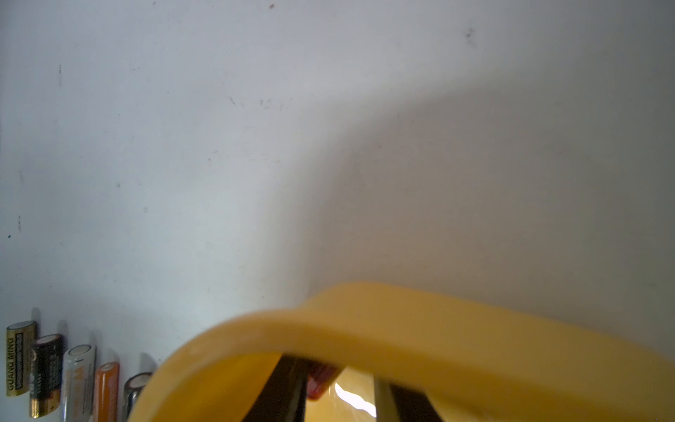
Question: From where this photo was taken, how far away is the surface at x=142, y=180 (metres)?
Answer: ~0.138 metres

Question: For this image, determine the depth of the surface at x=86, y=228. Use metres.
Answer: ~0.155 metres

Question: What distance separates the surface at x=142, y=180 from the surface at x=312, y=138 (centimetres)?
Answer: ~10.9 centimetres

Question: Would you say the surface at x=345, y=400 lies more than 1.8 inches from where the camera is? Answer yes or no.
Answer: yes

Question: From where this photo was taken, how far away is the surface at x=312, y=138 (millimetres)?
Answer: ~105 millimetres

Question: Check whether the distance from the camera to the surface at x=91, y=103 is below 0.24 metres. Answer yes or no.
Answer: yes

